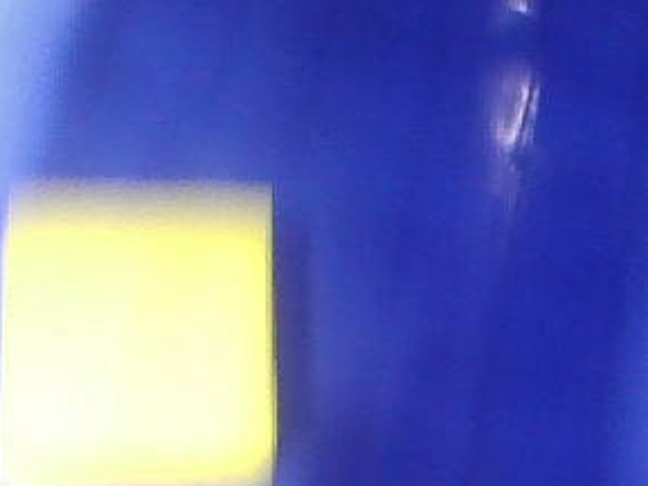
yellow foam block pixel - column 136, row 343
